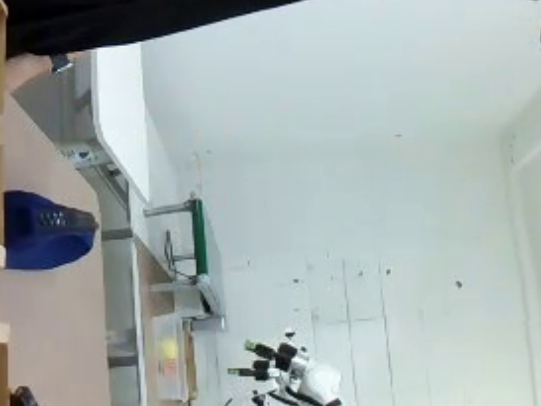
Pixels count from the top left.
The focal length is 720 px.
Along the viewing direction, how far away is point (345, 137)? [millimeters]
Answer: 3500 mm.
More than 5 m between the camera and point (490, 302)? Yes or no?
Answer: No.
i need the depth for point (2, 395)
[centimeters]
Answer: 52.3 cm.
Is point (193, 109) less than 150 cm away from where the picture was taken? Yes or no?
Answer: No.
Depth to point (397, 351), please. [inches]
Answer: 122.3 in.
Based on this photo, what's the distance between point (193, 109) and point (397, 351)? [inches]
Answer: 56.3 in.
